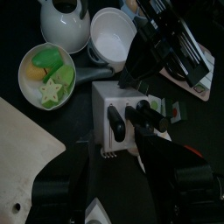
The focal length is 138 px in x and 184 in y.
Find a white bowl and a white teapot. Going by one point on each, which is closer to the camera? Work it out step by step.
White bowl: at (114, 35), depth: about 36.4 cm
White teapot: at (65, 17), depth: about 28.7 cm
Comparison: 28.7 < 36.4
Answer: white teapot
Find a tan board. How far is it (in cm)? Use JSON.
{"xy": [19, 162], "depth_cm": 17.1}
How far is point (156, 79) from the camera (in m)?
0.371
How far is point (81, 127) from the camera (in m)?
0.304
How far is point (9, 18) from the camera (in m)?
0.319
